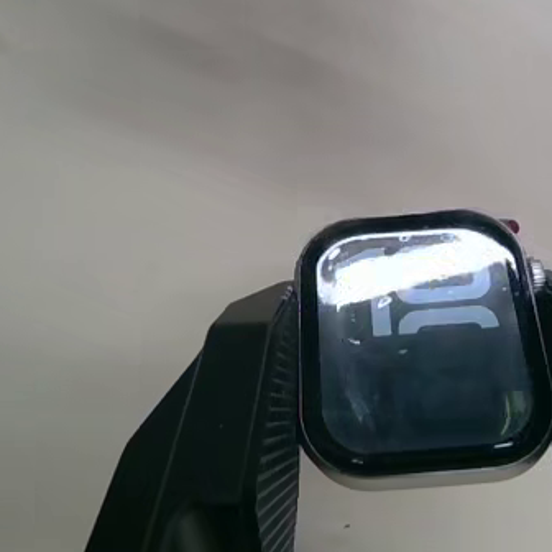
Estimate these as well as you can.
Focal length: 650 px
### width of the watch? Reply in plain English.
Best guess: 3.2cm.

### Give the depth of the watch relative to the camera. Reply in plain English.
Depth: 8.5cm.

